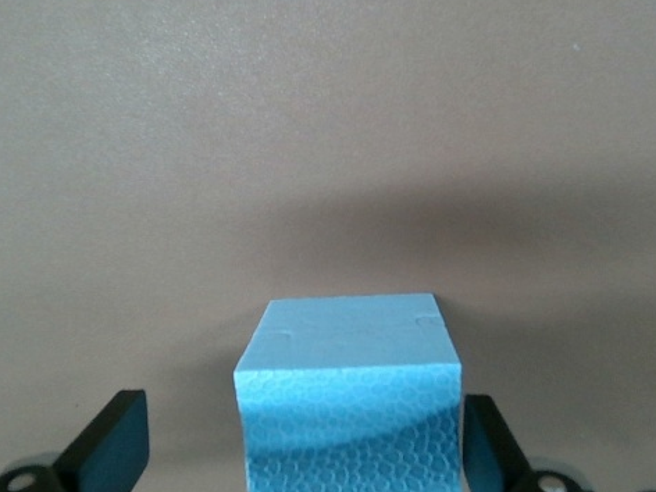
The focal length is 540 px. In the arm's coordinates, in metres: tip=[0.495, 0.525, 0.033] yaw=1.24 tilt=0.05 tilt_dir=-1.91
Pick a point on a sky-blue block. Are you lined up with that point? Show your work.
Sky-blue block: at (349, 381)
Spot straight below the gripper: (310, 405)
Gap right in the image ≈ 0.013 m
Gap up in the image ≈ 0.020 m
Image right, in the arm's axes = (cos(yaw), sin(yaw)) = (cos(1.24), sin(1.24)) = (0.325, 0.946)
Image up, in the arm's axes = (-sin(yaw), cos(yaw)) = (-0.946, 0.325)
Move = gap right × image right + gap up × image up = 0.013 × (0.325, 0.946) + 0.020 × (-0.946, 0.325) = (-0.015, 0.019) m
New position = tip + move = (0.495, 0.525) + (-0.015, 0.019) = (0.480, 0.544) m
Distance to move = √((-0.015)² + 0.019²) = 0.024 m
Lined up (within 0.02 m)? 0.024 ≥ 0.02, so no
